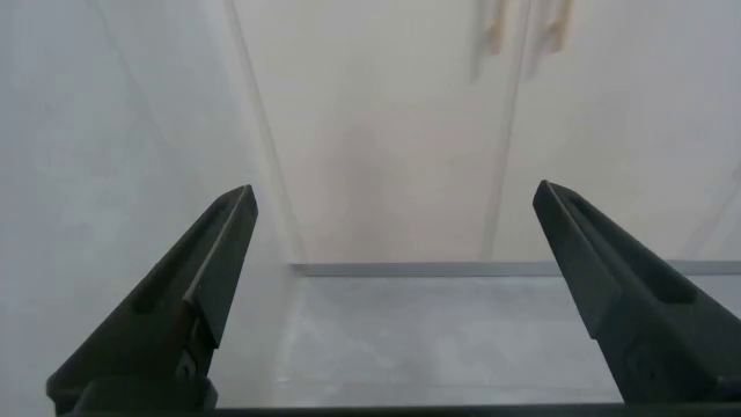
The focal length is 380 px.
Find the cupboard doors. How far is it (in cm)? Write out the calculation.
Pixel: (382, 127)
Opposite edges: (270, 131), (507, 131)
Size in pixels = 507 - 270 = 237 px
Actual size: about 40.0 cm
Distance from the camera = focal length * actual size / size in pixels = 380 * 40.0 / 237 = 64.1 cm
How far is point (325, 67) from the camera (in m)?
0.566
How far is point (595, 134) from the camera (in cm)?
61.4
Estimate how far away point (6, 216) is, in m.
0.278
